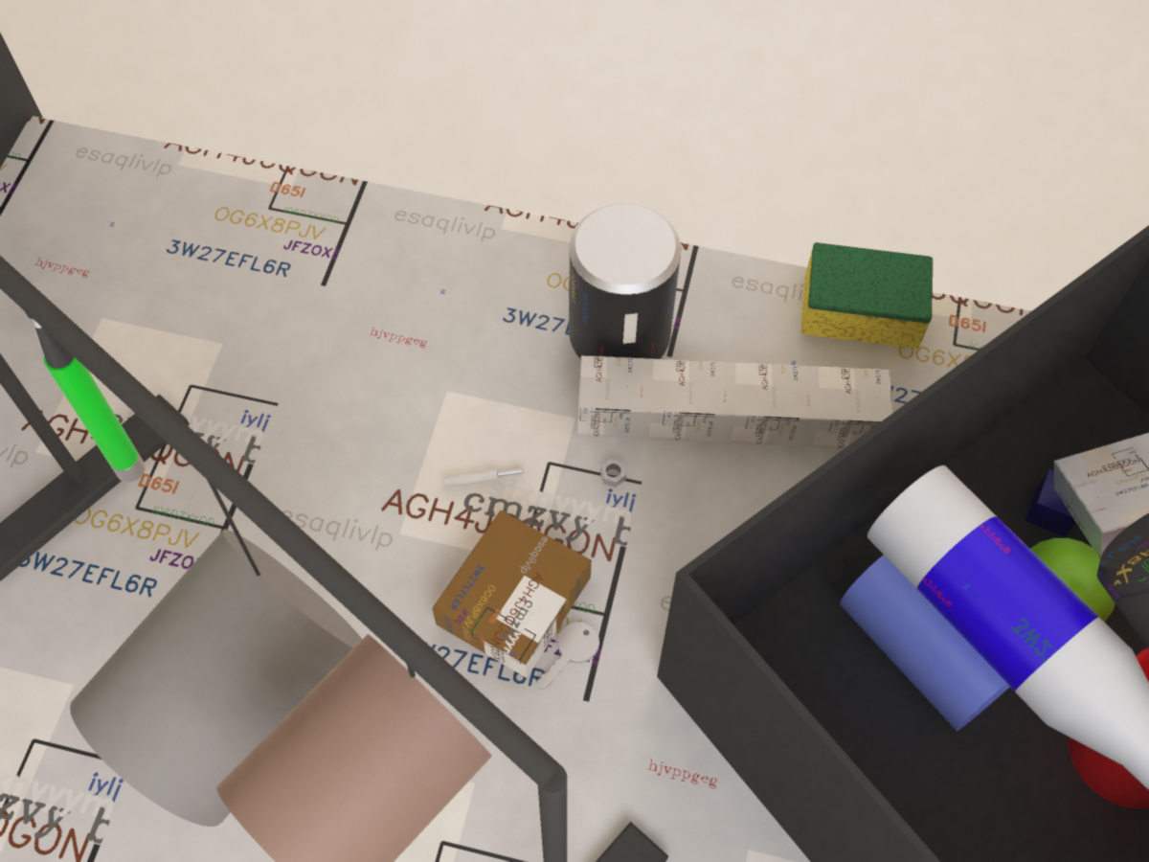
(1) Say whether the mug at (210, 677) sits closer to the lens than the can at (622, 283) does. Reply YES or NO.
Solution: YES
(2) Where along the depth axis is the box at (730, 401), counting from the camera? I need it in cm. Answer in a sentence.
Solution: The camera sees the box at (730, 401) at a depth of 89.8 centimeters.
(3) The key at (572, 649) is how far from the camera? I need it in cm. Answer in a sentence.
Solution: The key at (572, 649) has a depth from the camera of 85.0 centimeters.
(4) depth check: the spot at (324, 396) vs the spot at (771, 788), which is farther
Answer in a sentence.
Solution: Comparing the spot at (771, 788) and the spot at (324, 396), the more distant object is the spot at (324, 396).
(5) Work out how far the spot at (1017, 365) is from the camera's viewpoint. I need it in cm. Answer in a sentence.
Solution: The z-distance from the camera to the spot at (1017, 365) is 83.6 centimeters.
(6) Give me the range from the camera to the spot at (239, 462). I need it in cm. Answer in a sentence.
Solution: From the lens, the spot at (239, 462) is about 91.8 centimeters away.
